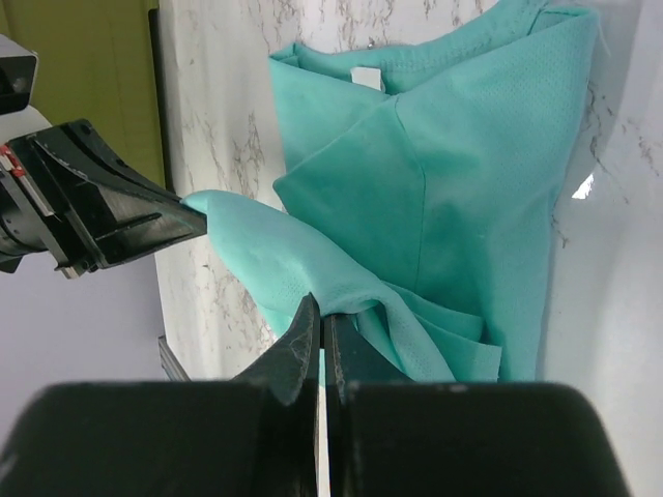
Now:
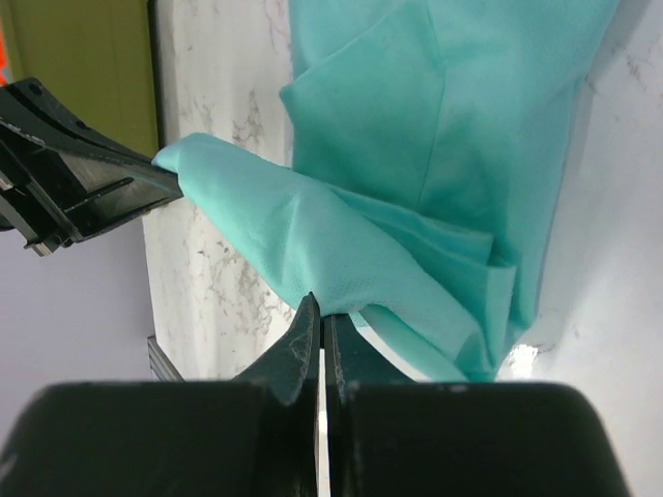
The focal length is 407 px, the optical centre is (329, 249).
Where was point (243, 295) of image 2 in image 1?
[247, 314]
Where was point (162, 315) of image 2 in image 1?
[171, 318]
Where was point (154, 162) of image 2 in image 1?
moved
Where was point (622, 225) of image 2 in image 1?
[629, 314]
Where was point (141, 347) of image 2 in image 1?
[152, 347]
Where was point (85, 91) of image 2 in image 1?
[87, 106]
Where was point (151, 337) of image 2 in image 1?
[162, 337]
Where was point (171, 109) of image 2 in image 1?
[174, 120]
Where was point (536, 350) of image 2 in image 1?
hidden
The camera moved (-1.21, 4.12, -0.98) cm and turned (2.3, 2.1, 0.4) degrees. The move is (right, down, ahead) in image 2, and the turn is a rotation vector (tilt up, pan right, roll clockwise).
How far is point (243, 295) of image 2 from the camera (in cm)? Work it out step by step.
Same point in image 1: (247, 314)
Lens distortion: small
Without the rotation = (247, 314) rotated by (-2.3, -2.1, -0.4) degrees = (231, 332)
Parallax in y = 332 − 295 = 37 px
Pixels from centre = 332 − 249 = 83 px
Depth = (focal length × move down − pixels from centre × move ahead) / parallax = (407 × 4.12 − 83 × (-0.98)) / 37 = (1676.84 − (-81.34)) / 37 = 1758.18 / 37 = 47.5 cm
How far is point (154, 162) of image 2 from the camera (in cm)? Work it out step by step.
Same point in image 1: it moved, so can't triangulate
Depth ≈ 26.3 cm
